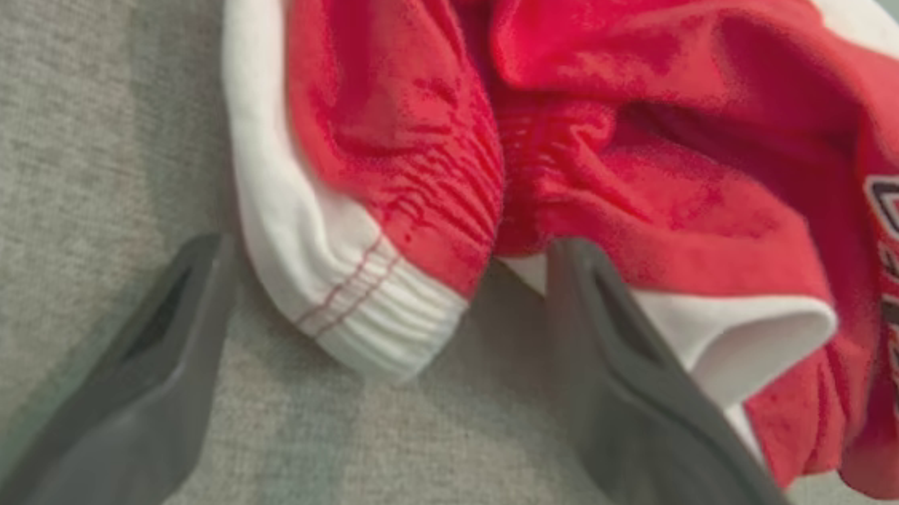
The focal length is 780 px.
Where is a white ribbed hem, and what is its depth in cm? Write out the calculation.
Location: (366, 317)
Edge pixels: (351, 284), (430, 357)
Size in the image = √((430 - 351)² + (357 - 284)²) = 108 px
Actual size ≈ 1.5 cm
Distance = focal length · actual size / size in the image = 780 · 1.5 / 108 = 10.8 cm
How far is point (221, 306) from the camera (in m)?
0.10
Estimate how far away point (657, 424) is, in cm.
7.6
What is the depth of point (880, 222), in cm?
12.7
